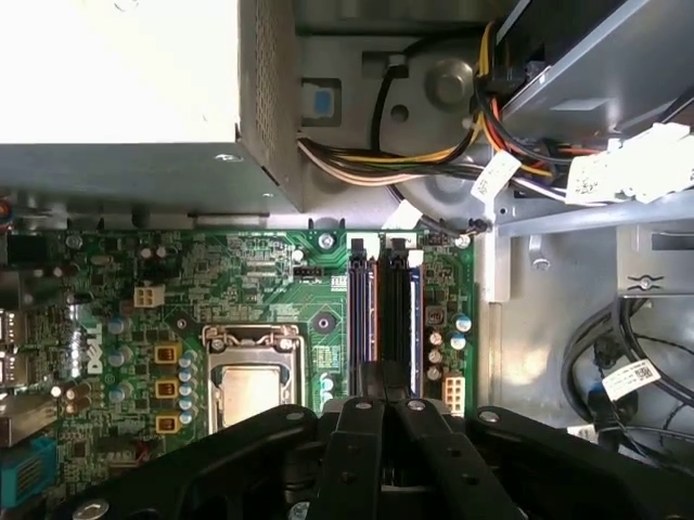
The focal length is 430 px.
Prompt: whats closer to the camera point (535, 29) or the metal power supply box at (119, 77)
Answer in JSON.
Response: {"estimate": "metal power supply box at (119, 77)"}

